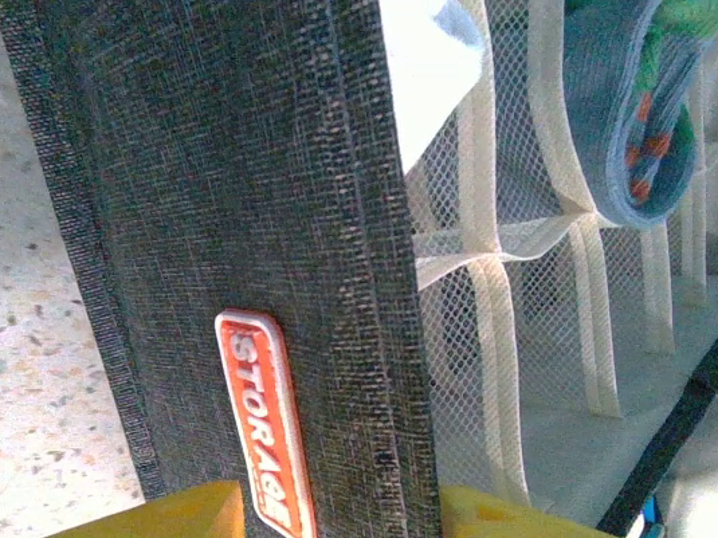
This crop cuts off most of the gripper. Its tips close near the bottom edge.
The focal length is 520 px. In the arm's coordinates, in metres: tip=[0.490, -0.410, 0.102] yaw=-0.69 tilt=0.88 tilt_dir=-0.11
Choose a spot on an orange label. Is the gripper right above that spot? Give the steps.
Orange label: at (263, 428)
Where the gripper would land: (335, 511)
Offset right in the image ≈ -0.006 m
Offset up in the image ≈ 0.013 m
Image right, in the arm's axes = (cos(yaw), sin(yaw)) = (cos(-0.69), sin(-0.69)) = (0.771, -0.637)
Image up, in the arm's axes = (-sin(yaw), cos(yaw)) = (0.637, 0.771)
Move = offset right · image right + offset up · image up = -0.006 · (0.771, -0.637) + 0.013 · (0.637, 0.771) = (0.004, 0.014) m
New position = tip + move = (0.490, -0.410) + (0.004, 0.014) = (0.494, -0.396) m
Length of the move = √(0.004² + 0.014²) = 0.015 m
Lined up (within 0.02 m)? 0.015 < 0.02, so yes
